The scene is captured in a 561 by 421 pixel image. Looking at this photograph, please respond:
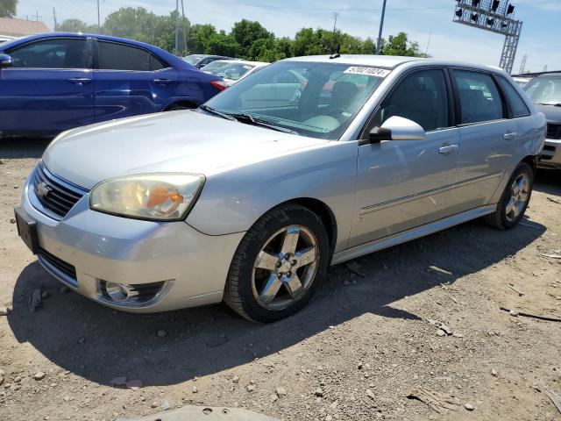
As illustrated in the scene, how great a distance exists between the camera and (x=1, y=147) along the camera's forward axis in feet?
22.1

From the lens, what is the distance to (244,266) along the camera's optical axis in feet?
8.59

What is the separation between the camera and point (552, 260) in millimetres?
4473

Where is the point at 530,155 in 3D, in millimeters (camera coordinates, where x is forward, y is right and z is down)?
(4844, 2477, -542)

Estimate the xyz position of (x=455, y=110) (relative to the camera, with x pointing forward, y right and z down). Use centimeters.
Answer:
(391, 140, -80)

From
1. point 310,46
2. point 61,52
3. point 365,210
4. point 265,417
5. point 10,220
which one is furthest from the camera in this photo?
point 310,46

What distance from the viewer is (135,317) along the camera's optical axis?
2.88m

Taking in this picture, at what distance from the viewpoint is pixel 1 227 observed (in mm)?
3943

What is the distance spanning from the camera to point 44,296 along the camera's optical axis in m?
3.00

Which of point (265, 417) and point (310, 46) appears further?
point (310, 46)

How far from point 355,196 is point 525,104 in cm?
282

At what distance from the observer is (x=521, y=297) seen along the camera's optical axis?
3652mm

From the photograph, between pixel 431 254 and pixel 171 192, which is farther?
pixel 431 254

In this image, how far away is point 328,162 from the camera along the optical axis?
291 cm

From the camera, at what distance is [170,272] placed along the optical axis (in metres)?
2.39

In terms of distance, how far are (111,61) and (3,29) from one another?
74.6 m

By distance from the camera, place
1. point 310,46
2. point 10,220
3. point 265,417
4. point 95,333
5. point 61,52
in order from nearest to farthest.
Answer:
point 265,417
point 95,333
point 10,220
point 61,52
point 310,46

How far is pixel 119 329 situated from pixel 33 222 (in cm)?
75

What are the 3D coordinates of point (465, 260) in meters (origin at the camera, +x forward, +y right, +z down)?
(4.20, 1.58, 0.43)

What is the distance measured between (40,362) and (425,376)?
1.97m

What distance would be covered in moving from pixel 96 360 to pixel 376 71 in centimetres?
258

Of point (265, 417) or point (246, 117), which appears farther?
point (246, 117)

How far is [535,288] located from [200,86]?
5231 millimetres
